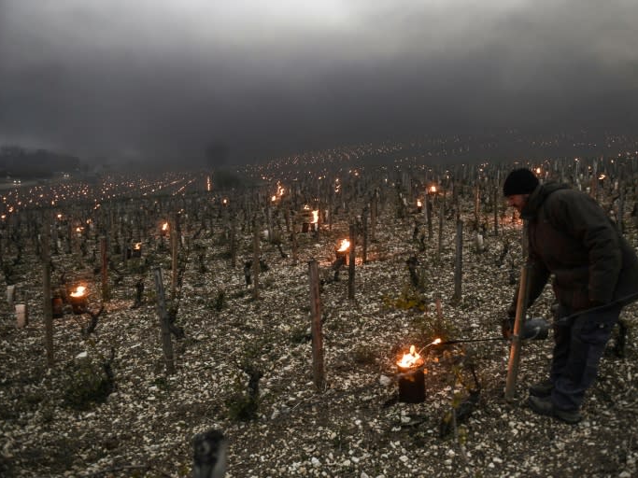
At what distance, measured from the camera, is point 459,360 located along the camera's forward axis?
581 centimetres

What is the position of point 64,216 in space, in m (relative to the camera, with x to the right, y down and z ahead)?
(-30.79, -2.78, 50.76)

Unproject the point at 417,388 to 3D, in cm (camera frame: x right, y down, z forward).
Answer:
(157, 239, 644)

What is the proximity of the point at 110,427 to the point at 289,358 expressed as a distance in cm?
358

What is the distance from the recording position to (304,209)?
28731 millimetres

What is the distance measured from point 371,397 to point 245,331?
17.2 feet

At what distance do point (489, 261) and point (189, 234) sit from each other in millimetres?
21001

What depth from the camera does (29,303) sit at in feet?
53.3

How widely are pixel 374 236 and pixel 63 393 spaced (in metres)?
16.9

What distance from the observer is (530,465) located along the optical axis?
4838 mm

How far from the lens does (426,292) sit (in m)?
13.1

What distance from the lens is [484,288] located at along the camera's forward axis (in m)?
12.9

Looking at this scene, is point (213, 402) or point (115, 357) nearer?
point (213, 402)

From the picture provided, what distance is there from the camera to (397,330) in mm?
10119

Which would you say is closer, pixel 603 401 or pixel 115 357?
pixel 603 401

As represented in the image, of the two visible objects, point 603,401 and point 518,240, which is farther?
point 518,240

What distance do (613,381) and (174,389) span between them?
25.6ft

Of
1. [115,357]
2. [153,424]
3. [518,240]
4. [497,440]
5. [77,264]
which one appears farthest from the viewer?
[77,264]

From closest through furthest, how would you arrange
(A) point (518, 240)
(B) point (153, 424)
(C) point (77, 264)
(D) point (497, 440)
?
(D) point (497, 440) → (B) point (153, 424) → (A) point (518, 240) → (C) point (77, 264)

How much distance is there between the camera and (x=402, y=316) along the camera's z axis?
11.0m

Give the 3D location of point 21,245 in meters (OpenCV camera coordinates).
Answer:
(-20.74, 0.43, 29.26)

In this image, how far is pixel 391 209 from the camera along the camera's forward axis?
36119mm

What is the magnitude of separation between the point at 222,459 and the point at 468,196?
4191 centimetres
